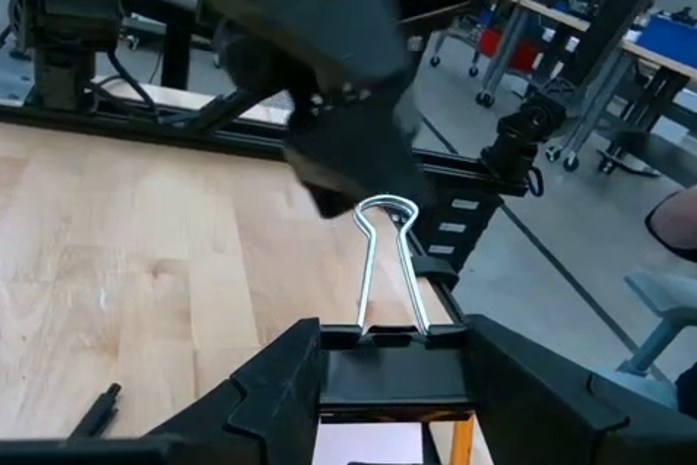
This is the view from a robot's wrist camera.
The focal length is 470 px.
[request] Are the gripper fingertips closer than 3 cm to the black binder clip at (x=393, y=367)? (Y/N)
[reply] Y.
